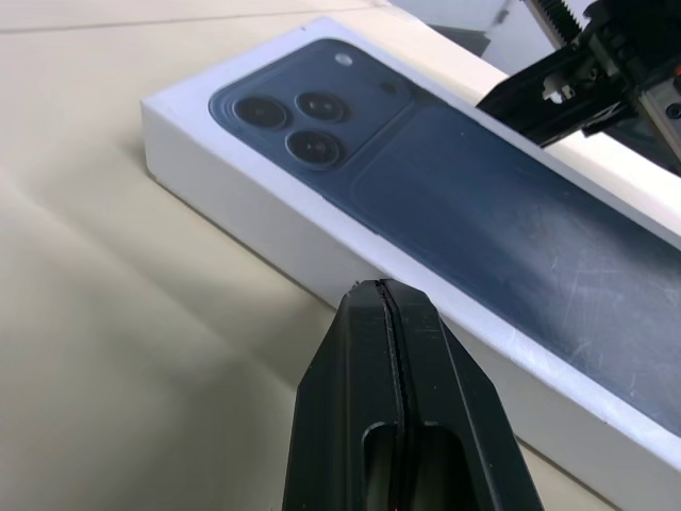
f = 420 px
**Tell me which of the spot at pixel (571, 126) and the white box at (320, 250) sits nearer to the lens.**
the white box at (320, 250)

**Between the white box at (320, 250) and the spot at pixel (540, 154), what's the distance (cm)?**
10.1 cm

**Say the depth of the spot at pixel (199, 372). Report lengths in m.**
0.094 m

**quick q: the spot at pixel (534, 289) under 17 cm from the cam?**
yes

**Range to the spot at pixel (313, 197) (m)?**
0.102 m

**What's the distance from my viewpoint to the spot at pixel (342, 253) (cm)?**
10.0 cm

